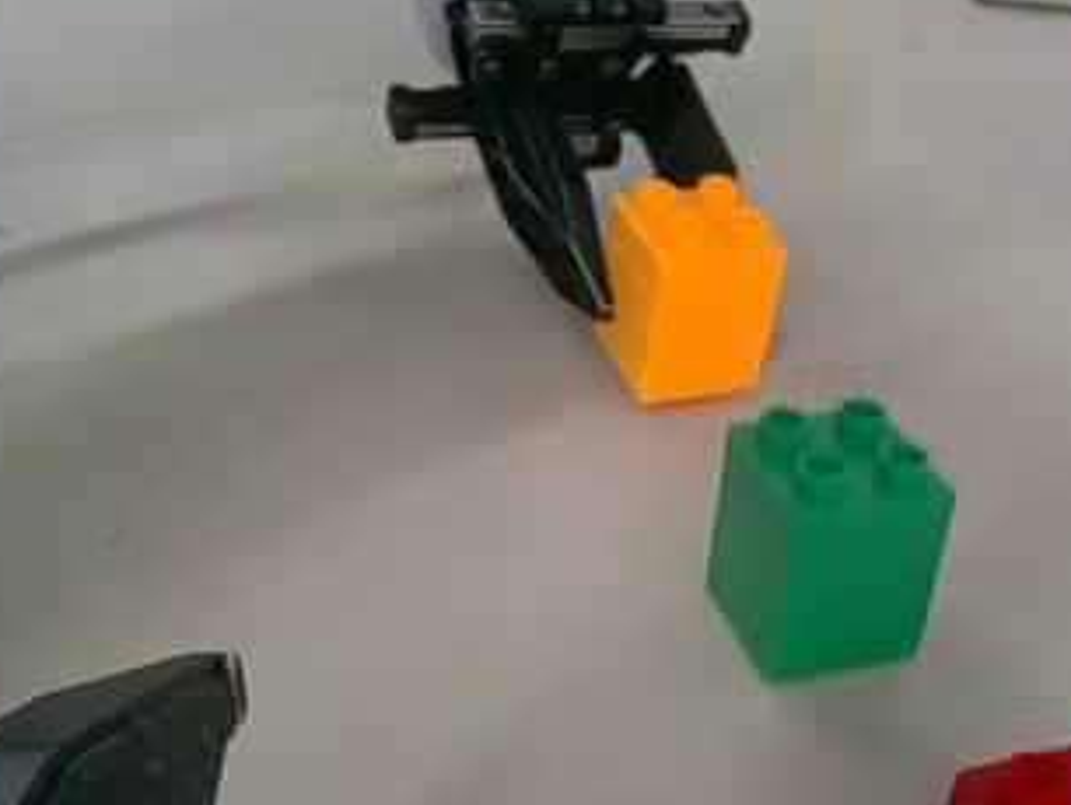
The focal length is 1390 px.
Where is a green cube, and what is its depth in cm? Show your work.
Location: (834, 512)
Opposite edges: (833, 414), (833, 673)
Size in the image = 673 - 414 = 259 px
Actual size ≈ 4.9 cm
Depth = focal length * actual size / size in the image = 1390 * 4.9 / 259 = 26.3 cm
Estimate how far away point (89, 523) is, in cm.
28.5
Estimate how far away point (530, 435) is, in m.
0.32
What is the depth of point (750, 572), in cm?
26.0
